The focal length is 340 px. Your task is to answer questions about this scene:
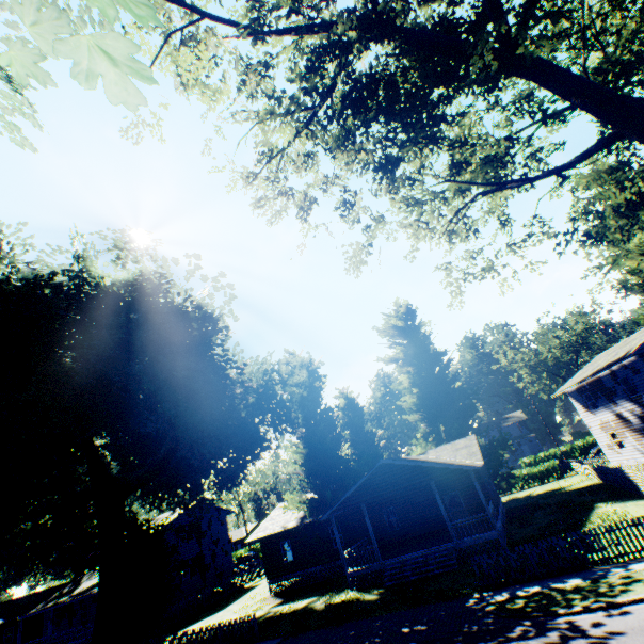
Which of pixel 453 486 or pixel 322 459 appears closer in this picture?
pixel 453 486

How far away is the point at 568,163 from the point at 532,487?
145ft

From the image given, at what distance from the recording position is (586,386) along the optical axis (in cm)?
2993

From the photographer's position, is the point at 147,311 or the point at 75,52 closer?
the point at 75,52

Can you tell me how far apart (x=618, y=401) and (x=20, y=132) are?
127 ft

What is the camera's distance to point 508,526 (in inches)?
957

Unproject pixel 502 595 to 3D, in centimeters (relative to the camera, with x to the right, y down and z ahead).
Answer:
(712, 1082, 1306)

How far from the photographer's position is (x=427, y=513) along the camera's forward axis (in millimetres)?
25276

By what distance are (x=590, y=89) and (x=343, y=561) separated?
26.1m

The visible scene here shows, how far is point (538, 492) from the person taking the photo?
34030 millimetres

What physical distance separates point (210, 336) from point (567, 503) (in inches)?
1141

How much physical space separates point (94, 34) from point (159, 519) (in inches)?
1964

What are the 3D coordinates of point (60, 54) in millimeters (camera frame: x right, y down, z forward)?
(-1682, -1710, 2270)

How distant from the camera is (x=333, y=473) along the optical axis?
31.9 m

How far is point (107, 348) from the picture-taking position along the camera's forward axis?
2388 centimetres

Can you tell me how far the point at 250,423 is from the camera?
109 feet

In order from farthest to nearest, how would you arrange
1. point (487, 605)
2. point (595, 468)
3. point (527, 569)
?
1. point (595, 468)
2. point (527, 569)
3. point (487, 605)

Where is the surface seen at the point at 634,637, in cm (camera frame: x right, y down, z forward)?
(798, 806, 835)

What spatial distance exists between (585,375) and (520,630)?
25215 mm

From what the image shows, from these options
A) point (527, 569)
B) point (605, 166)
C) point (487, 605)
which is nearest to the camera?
point (487, 605)

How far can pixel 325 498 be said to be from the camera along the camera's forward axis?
29.4 meters

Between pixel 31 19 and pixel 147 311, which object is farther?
pixel 147 311

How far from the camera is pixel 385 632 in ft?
44.0
